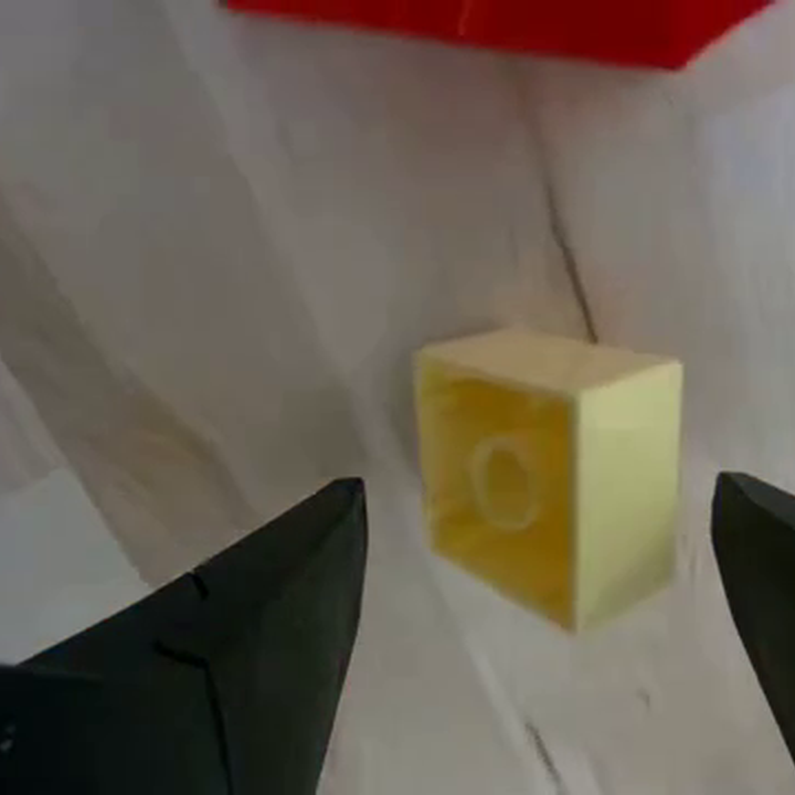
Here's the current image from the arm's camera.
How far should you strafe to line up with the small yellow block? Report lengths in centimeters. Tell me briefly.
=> 0.4 cm left or so.
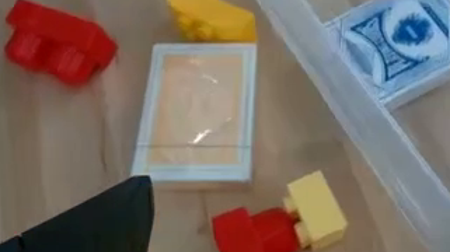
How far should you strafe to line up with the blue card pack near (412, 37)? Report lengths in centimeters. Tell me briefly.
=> 6.9 cm right or so.
